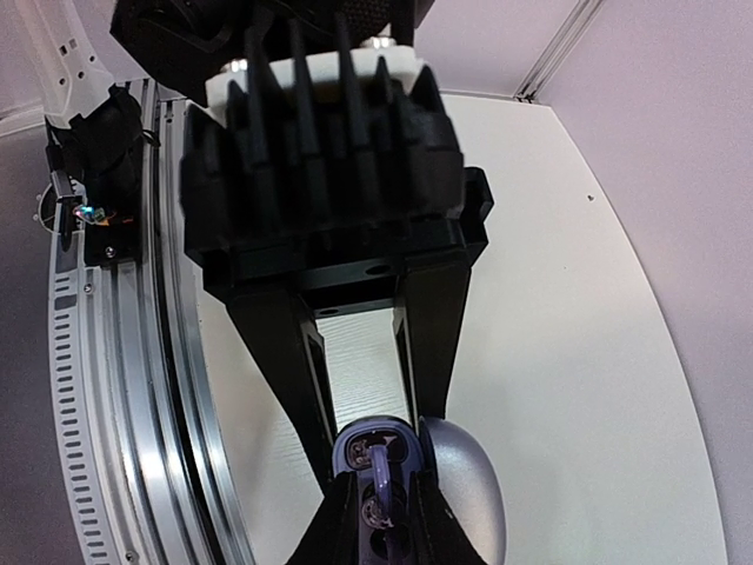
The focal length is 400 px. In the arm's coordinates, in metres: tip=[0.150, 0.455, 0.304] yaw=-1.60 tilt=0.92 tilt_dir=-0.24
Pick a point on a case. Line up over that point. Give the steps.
Case: pixel (353, 445)
Where the gripper would land: (374, 487)
Offset right in the picture ~ -0.004 m
Offset up in the picture ~ 0.012 m
Picture right, in the arm's axes = (cos(yaw), sin(yaw)) = (cos(-1.60), sin(-1.60)) = (-0.029, -1.000)
Picture up, in the arm's axes = (-sin(yaw), cos(yaw)) = (1.000, -0.029)
Move = offset right * picture right + offset up * picture up = -0.004 * (-0.029, -1.000) + 0.012 * (1.000, -0.029) = (0.012, 0.004) m
New position = tip + move = (0.150, 0.455) + (0.012, 0.004) = (0.162, 0.459) m
Distance to move = sqrt(0.012**2 + 0.004**2) = 0.013 m
Lined up before the move (within 0.02 m)? 0.013 < 0.02, so yes
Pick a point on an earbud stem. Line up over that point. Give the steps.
Earbud stem: pixel (384, 471)
Where the gripper would land: (374, 487)
Offset right in the picture ~ 0.003 m
Offset up in the picture ~ 0.004 m
Picture right, in the arm's axes = (cos(yaw), sin(yaw)) = (cos(-1.60), sin(-1.60)) = (-0.029, -1.000)
Picture up, in the arm's axes = (-sin(yaw), cos(yaw)) = (1.000, -0.029)
Move = offset right * picture right + offset up * picture up = 0.003 * (-0.029, -1.000) + 0.004 * (1.000, -0.029) = (0.004, -0.003) m
New position = tip + move = (0.150, 0.455) + (0.004, -0.003) = (0.154, 0.452) m
Distance to move = sqrt(0.004**2 + (-0.003)**2) = 0.005 m
Lined up before the move (within 0.02 m)? 0.005 < 0.02, so yes
